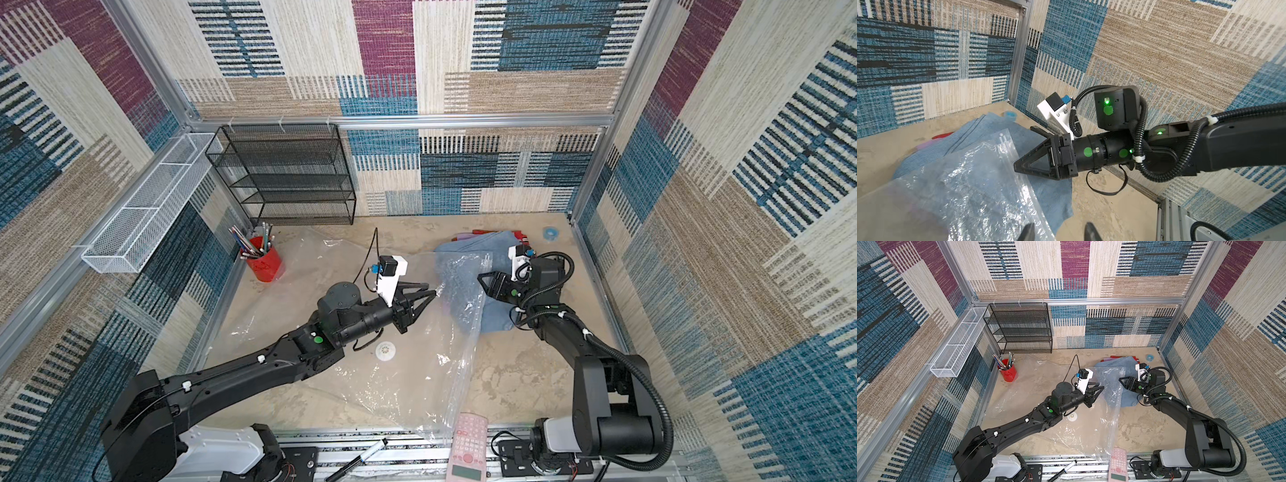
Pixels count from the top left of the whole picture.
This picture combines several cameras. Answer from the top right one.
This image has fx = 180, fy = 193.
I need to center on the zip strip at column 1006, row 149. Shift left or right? Going by the photo, left.
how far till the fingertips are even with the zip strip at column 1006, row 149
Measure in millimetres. 215 millimetres forward.
